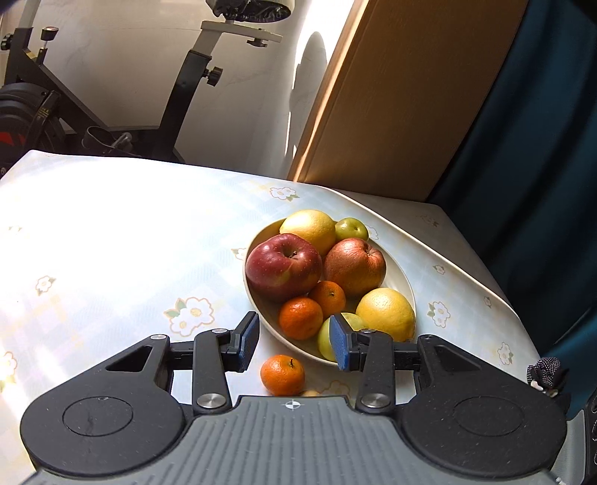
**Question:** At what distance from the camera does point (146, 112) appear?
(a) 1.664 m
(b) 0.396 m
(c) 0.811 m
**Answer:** c

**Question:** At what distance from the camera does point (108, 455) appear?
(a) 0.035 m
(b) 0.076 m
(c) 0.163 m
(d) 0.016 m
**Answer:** a

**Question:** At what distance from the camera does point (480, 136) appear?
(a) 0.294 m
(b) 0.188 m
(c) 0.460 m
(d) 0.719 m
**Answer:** c

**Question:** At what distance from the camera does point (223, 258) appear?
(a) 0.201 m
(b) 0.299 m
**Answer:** b

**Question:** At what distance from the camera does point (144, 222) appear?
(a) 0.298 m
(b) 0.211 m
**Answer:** a

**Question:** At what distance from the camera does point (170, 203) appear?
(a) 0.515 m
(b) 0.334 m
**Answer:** b

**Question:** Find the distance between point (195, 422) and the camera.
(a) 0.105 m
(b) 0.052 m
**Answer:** b

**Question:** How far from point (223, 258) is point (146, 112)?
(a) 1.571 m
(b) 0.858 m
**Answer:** b

